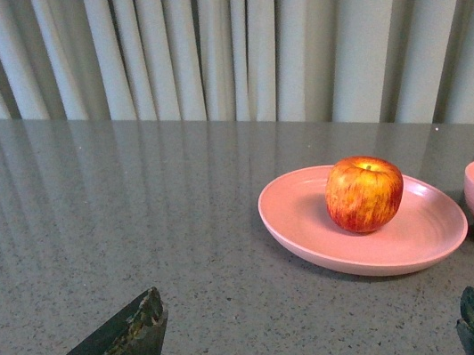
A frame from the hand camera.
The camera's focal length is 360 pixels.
(1) Quick sanity check: is the apple located at 363,194 closer than 0.11 metres to the end effector tips?
Solution: no
